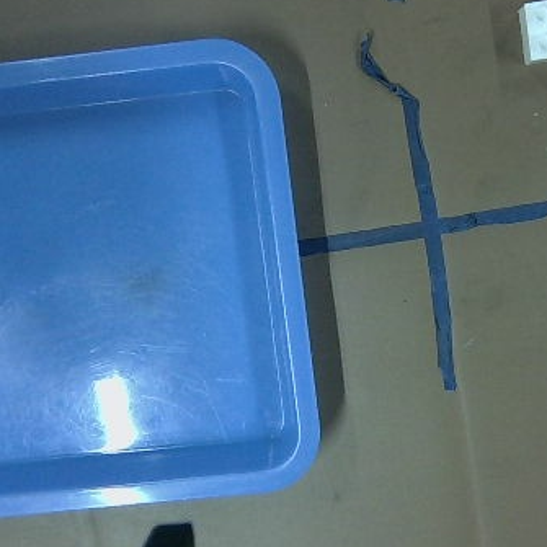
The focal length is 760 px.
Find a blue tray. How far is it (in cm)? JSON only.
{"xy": [74, 329], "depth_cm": 47.3}
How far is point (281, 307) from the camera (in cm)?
44.3
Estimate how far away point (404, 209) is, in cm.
46.0
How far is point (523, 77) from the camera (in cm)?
44.8
